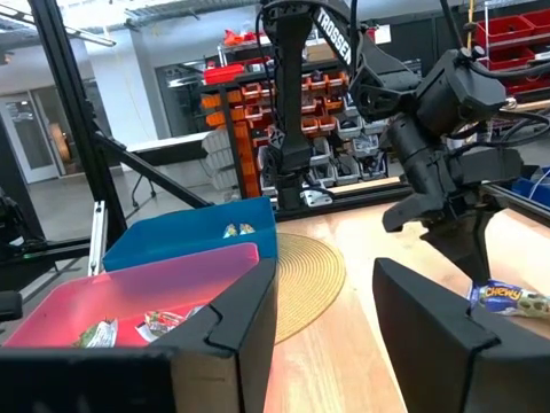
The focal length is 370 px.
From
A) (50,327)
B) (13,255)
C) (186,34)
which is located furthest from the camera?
(186,34)

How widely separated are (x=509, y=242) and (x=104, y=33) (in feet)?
15.08

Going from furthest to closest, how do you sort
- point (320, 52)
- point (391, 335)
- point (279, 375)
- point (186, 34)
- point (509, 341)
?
point (186, 34) → point (320, 52) → point (279, 375) → point (391, 335) → point (509, 341)

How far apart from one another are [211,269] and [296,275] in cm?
11.5

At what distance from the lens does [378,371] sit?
0.32 metres

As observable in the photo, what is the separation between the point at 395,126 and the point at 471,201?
4.56 inches

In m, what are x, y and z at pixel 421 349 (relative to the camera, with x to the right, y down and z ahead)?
(0.030, 0.030, 0.076)

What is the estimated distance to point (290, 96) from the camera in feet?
2.10

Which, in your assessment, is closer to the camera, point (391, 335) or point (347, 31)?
point (391, 335)

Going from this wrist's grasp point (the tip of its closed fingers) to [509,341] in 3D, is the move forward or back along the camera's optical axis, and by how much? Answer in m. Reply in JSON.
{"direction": "back", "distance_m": 0.050}

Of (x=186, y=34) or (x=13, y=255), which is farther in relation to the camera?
(x=186, y=34)

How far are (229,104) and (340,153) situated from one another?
2.456ft

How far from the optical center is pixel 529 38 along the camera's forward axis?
249.9cm

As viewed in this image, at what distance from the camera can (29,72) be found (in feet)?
12.92

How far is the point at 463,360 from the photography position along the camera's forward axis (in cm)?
6.0

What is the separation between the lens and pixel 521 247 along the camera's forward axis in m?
0.46

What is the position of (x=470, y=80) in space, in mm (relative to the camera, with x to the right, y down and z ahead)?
(185, -119, 343)

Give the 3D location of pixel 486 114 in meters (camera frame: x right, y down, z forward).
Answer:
(0.199, -0.087, 0.339)

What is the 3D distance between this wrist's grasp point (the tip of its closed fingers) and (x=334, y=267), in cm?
41.3

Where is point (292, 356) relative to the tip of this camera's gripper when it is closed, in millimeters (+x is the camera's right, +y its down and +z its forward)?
(3, 126, 250)

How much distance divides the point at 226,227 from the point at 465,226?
41.2 centimetres

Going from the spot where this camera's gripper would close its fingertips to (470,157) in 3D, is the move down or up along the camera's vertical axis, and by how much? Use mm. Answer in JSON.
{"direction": "up", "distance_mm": 67}

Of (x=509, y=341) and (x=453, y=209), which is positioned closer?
(x=509, y=341)

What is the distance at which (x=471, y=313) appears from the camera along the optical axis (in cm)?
6.9

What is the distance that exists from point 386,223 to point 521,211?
0.33 meters

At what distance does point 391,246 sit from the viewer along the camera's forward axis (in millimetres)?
541

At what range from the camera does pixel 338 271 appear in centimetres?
50.1
